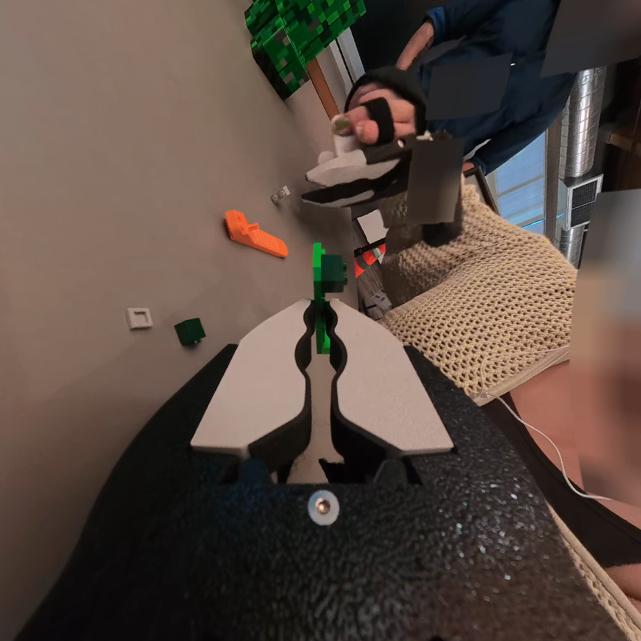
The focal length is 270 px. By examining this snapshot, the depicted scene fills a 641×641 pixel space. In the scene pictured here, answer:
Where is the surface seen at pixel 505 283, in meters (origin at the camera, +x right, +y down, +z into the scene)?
(0.223, -0.044, 0.323)

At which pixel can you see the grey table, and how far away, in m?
(104,173), 0.117 m

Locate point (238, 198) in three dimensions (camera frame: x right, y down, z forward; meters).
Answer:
(-0.063, -0.094, 0.207)

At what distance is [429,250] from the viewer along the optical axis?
408mm

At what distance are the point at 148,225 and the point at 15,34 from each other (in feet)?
0.257

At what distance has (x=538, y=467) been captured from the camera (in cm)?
25.5

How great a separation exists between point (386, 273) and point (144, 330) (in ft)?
1.402

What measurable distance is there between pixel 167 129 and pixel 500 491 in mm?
225

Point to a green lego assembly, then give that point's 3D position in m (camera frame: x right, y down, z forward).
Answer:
[324,277], at (0.002, -0.018, 0.112)

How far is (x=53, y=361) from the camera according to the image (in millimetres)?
83

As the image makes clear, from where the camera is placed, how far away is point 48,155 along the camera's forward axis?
100mm

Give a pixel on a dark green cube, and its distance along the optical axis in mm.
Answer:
(189,331), 119 mm

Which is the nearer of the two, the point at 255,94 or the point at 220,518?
the point at 220,518

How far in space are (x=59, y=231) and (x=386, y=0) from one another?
9.808ft

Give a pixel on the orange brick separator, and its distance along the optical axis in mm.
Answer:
(255,239), 195 mm

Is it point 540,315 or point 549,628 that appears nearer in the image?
point 549,628

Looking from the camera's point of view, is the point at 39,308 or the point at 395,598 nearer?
the point at 395,598

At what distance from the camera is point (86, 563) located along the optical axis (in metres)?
0.046

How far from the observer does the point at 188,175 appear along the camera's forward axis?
0.540 feet

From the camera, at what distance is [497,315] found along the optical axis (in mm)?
305

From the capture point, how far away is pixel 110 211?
0.114m
